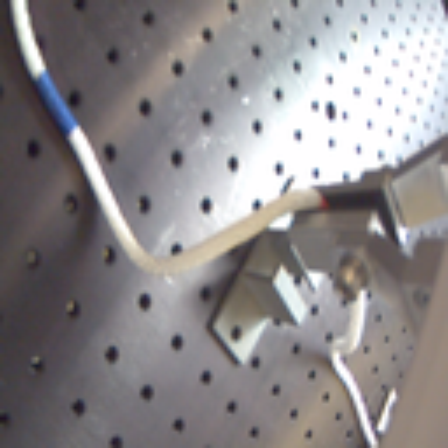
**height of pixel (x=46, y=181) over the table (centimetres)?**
0.0

